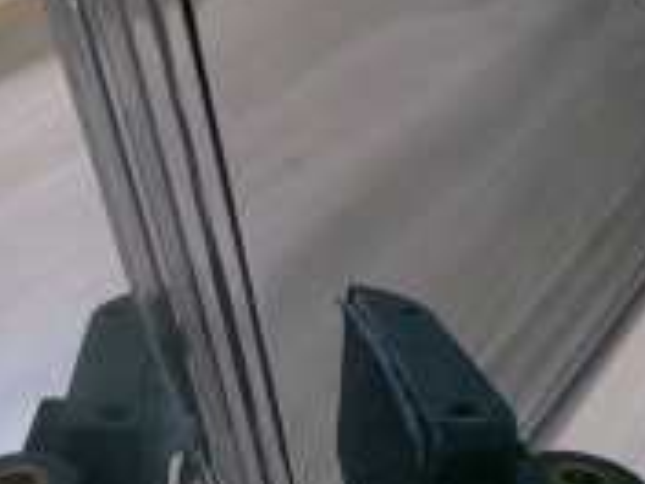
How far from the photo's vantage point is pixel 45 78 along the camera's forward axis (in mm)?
223

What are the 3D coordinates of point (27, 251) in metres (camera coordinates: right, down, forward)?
(-0.072, 0.002, 0.185)

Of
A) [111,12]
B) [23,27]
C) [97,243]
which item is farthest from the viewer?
[23,27]

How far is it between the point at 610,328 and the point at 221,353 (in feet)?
0.61

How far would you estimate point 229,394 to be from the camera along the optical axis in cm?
8.2

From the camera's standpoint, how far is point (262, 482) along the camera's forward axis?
8.7 cm

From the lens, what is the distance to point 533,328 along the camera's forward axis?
8.39 inches

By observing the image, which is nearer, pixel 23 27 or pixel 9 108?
pixel 9 108

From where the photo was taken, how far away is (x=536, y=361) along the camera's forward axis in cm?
21.6

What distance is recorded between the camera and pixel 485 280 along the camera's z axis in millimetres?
195

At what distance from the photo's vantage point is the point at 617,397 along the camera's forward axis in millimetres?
230

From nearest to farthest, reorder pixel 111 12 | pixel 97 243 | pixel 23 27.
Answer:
1. pixel 111 12
2. pixel 97 243
3. pixel 23 27

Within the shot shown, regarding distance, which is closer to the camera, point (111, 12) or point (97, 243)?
point (111, 12)

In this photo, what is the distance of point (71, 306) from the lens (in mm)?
180

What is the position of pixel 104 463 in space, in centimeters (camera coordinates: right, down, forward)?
(-2.1, 2.1, 7.2)

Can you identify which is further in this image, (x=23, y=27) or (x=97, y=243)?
(x=23, y=27)

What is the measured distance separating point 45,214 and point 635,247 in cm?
17.5

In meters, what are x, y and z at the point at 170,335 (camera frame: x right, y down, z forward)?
(-0.015, 0.009, 0.078)

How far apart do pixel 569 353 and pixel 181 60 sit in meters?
0.18

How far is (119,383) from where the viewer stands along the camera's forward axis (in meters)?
0.08

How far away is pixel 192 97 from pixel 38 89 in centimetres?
16.4

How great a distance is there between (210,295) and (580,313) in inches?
6.90
